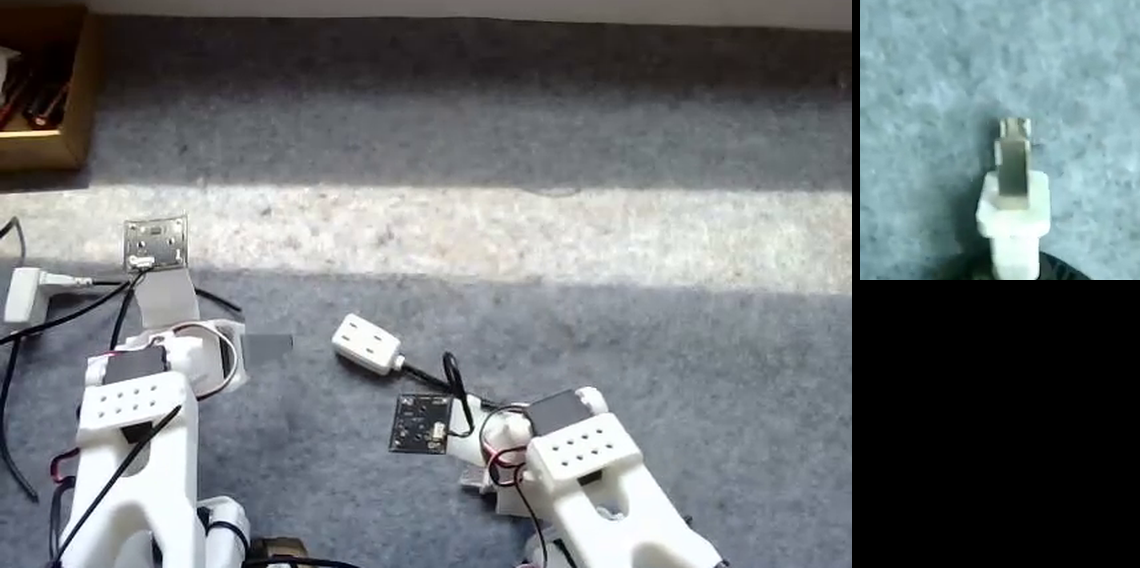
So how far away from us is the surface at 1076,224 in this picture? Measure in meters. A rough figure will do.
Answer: 0.10
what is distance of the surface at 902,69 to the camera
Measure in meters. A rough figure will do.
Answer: 0.10
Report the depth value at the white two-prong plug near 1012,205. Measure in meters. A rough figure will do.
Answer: 0.09
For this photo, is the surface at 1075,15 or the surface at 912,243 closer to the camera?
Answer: surface at 1075,15
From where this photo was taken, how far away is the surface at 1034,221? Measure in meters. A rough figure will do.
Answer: 0.09
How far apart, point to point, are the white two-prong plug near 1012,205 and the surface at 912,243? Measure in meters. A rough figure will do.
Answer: 0.04
